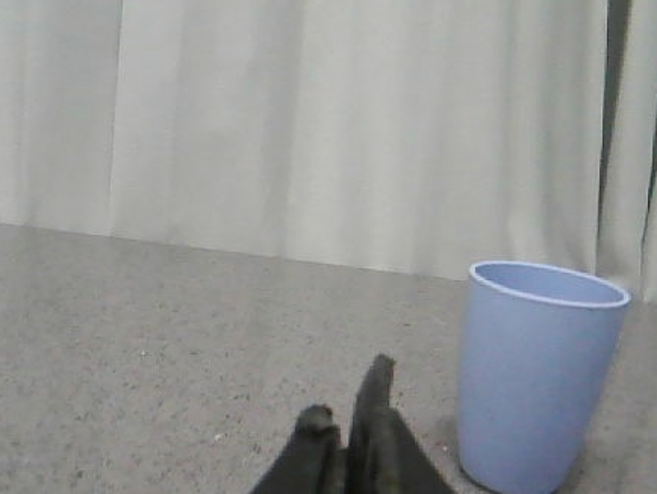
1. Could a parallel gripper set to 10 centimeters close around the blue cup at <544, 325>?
yes
